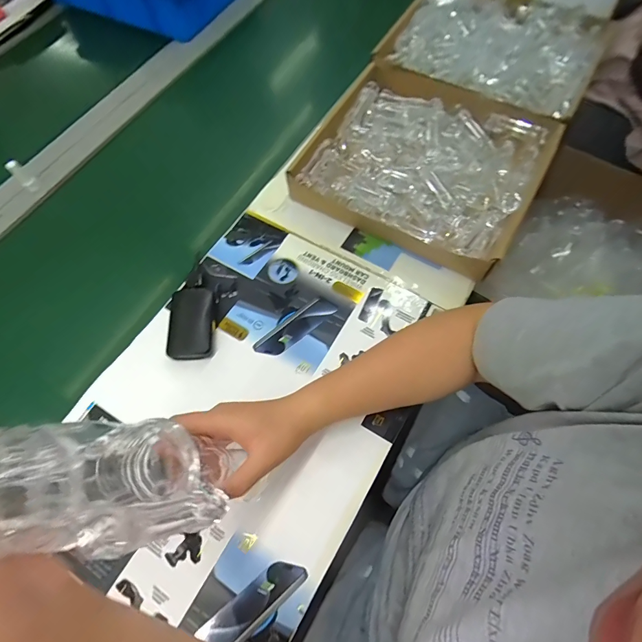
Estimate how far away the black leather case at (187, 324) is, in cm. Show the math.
Endpoints: (192, 287), (189, 360)
Real size ≈ 9.3 cm
Size in pixels = √((192 - 189)² + (360 - 287)²) = 73 px
Focal length ≈ 370 px
Distance from the camera = focal length · real size / size in pixels = 370 · 9.3 / 73 = 47.1 cm
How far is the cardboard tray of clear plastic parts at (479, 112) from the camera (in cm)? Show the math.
Endpoints: (325, 117), (529, 206)
Real size ≈ 32.5 cm
Size in pixels = √((529 - 325)² + (206 - 117)²) = 223 px
Distance from the camera = focal length · real size / size in pixels = 370 · 32.5 / 223 = 53.9 cm
